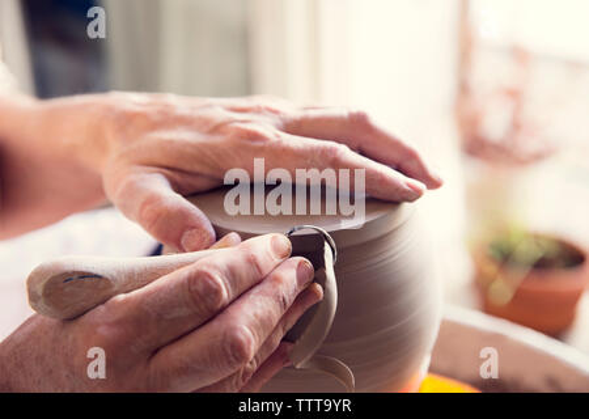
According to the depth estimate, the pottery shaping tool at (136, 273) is 53.3cm from the camera.
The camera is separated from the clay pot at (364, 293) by 59.3cm.
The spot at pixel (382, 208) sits 60.3cm from the camera.
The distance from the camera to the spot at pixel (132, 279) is 53.4cm.
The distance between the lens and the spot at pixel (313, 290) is 55.4cm.
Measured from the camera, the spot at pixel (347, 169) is 60.9cm away.
